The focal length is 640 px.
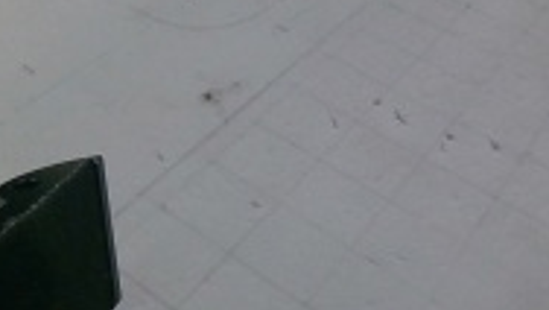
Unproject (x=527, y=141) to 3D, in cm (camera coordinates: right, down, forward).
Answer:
(7.8, -0.4, 18.8)

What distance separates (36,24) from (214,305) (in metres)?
0.123

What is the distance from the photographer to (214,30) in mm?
221

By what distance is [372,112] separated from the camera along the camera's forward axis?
0.642ft

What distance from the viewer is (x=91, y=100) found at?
197 mm

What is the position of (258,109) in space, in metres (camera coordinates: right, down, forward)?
(-0.004, -0.014, 0.196)

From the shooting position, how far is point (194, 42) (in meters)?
0.217

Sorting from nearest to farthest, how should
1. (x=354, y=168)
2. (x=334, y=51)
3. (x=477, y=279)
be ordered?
(x=477, y=279) < (x=354, y=168) < (x=334, y=51)

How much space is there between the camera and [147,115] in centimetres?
19.4

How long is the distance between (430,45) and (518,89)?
34 mm

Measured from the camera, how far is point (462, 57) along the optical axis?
8.46 inches

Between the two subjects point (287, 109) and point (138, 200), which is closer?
point (138, 200)

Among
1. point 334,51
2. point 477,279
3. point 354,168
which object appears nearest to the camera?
point 477,279

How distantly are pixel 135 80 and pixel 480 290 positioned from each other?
121 mm

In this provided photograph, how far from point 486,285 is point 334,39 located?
10.3 centimetres

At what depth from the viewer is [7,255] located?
73 mm

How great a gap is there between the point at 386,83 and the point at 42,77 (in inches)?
4.23

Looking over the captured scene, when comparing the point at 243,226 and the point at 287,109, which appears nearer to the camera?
the point at 243,226

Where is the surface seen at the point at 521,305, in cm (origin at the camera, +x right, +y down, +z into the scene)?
(6.1, 3.7, 15.1)

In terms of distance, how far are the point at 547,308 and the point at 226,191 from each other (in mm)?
89

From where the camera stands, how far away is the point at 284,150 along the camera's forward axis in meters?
0.185

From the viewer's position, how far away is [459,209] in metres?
0.171

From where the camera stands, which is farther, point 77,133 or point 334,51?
point 334,51
